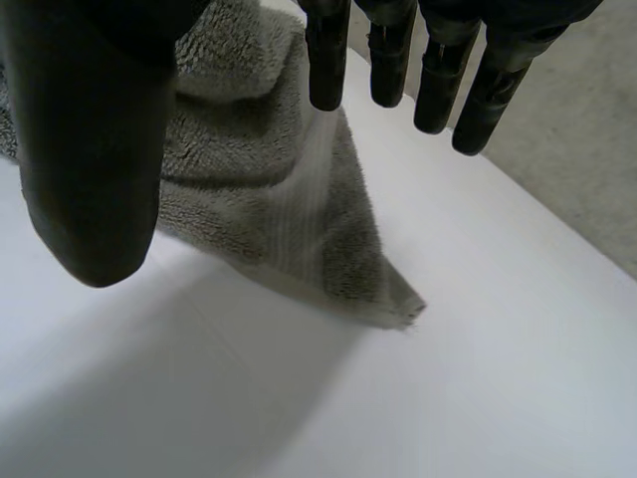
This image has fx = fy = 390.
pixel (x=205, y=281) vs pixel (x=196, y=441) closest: Pixel (x=196, y=441).
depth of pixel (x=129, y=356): 25 centimetres.
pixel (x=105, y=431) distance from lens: 23 centimetres.
